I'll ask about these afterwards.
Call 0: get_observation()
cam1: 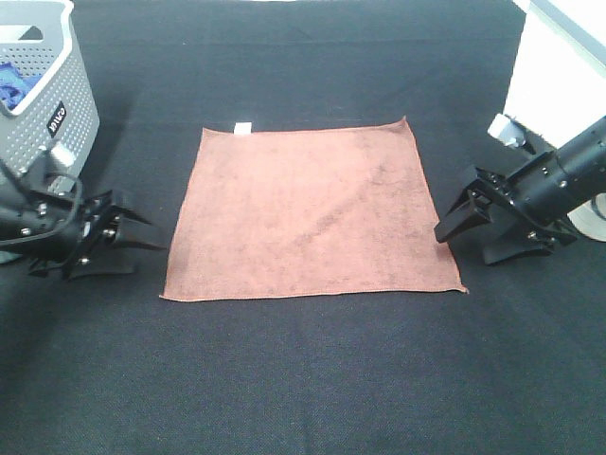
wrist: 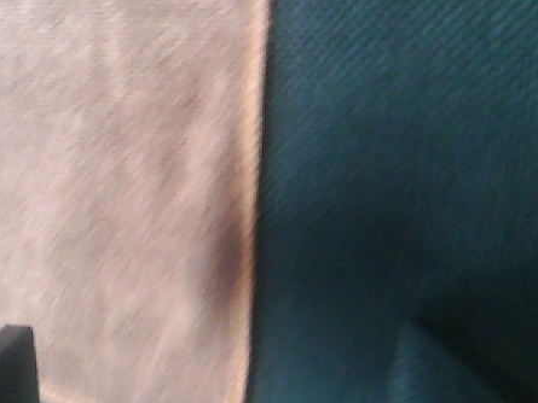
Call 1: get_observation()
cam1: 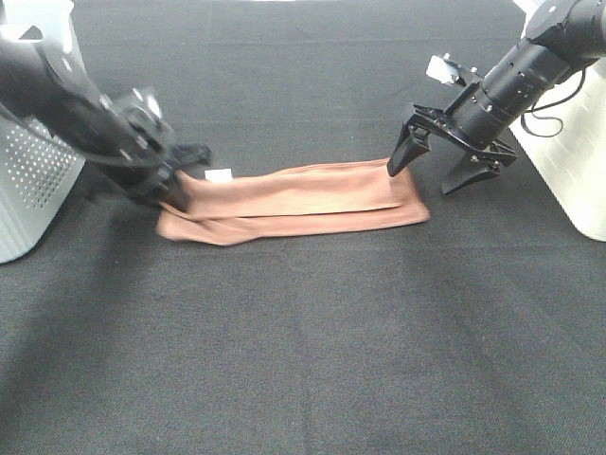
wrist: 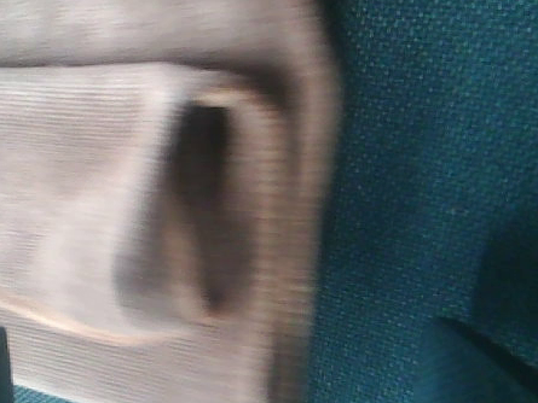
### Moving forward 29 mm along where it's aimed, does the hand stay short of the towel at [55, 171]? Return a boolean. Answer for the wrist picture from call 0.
true

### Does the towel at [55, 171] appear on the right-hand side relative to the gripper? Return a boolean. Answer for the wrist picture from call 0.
false

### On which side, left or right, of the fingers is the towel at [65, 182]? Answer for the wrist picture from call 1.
left

